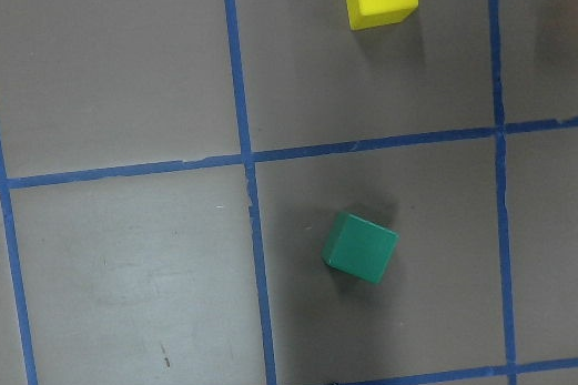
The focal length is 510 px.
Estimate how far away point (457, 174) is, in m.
0.49
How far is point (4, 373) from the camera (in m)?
0.52
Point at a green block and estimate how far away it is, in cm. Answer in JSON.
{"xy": [360, 247], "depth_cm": 44.9}
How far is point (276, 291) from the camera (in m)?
0.51
